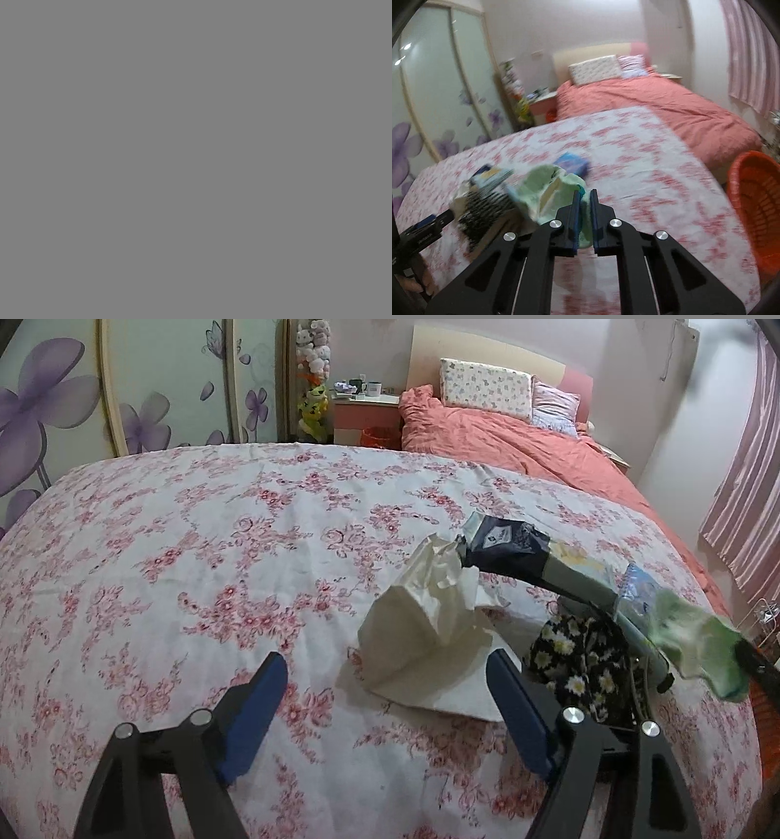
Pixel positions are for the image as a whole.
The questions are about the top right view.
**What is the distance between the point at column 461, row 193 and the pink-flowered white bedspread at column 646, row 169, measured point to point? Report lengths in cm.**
approx. 36.7 cm

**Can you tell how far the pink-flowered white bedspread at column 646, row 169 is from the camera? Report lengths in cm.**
approx. 21.4 cm

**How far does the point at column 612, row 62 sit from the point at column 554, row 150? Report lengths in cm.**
approx. 198.3 cm

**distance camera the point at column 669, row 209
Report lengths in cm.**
approx. 15.5 cm

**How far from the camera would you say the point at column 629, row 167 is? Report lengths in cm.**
approx. 22.6 cm

